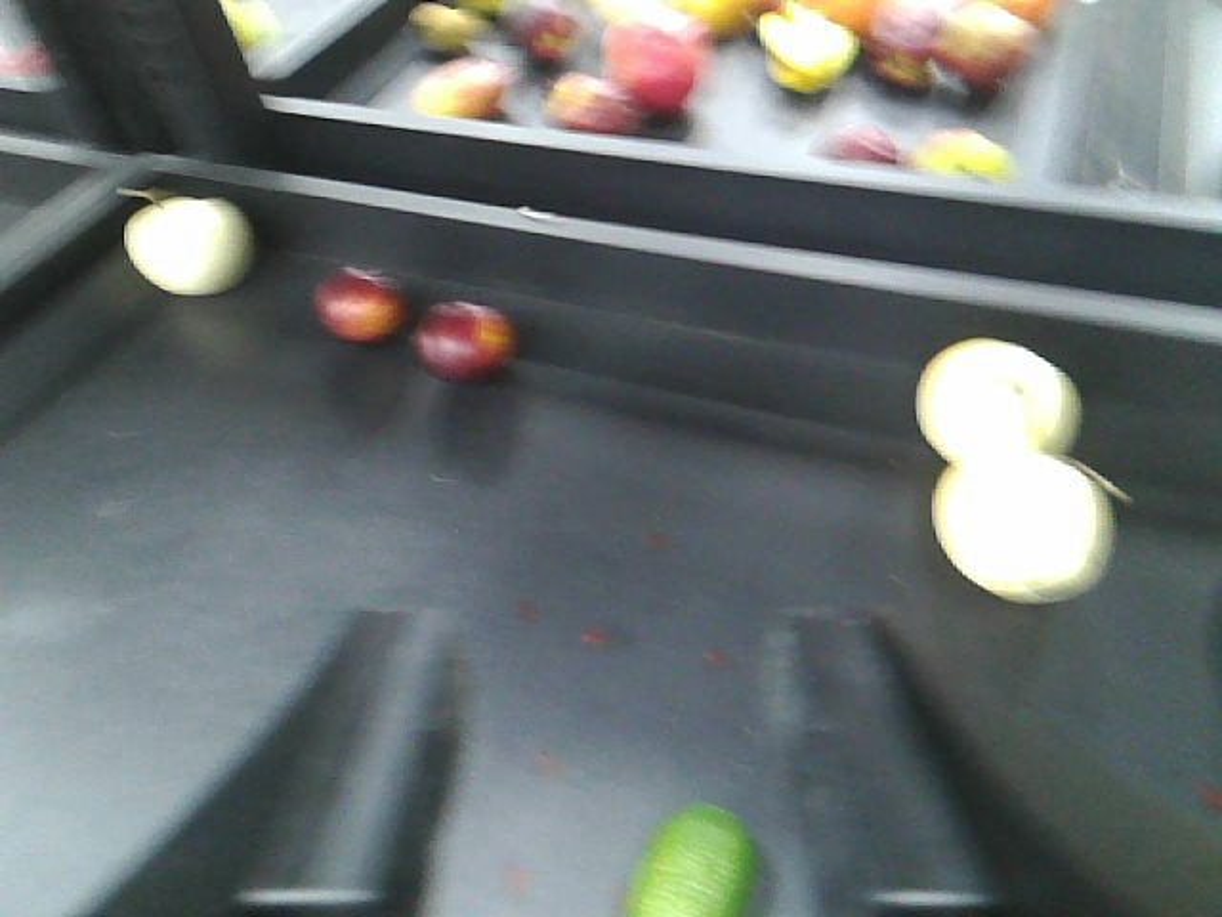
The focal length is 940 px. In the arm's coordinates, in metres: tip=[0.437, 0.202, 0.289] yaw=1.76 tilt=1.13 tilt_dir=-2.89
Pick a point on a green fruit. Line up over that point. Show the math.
Green fruit: pixel (697, 864)
Going straight down, the gripper lands: below the picture
Offset right in the picture ≈ 0.002 m
Offset up in the picture ≈ 0.085 m
Picture right, in the arm's axes = (cos(yaw), sin(yaw)) = (cos(1.76), sin(1.76)) = (-0.188, 0.982)
Picture up, in the arm's axes = (-sin(yaw), cos(yaw)) = (-0.982, -0.188)
Move = offset right * picture right + offset up * picture up = 0.002 * (-0.188, 0.982) + 0.085 * (-0.982, -0.188) = (-0.084, -0.014) m
New position = tip + move = (0.437, 0.202) + (-0.084, -0.014) = (0.353, 0.188) m
Length of the move = sqrt((-0.084)^2 + (-0.014)^2) = 0.085 m
Lined up already (within 0.02 m)? 0.085 >= 0.02, so no
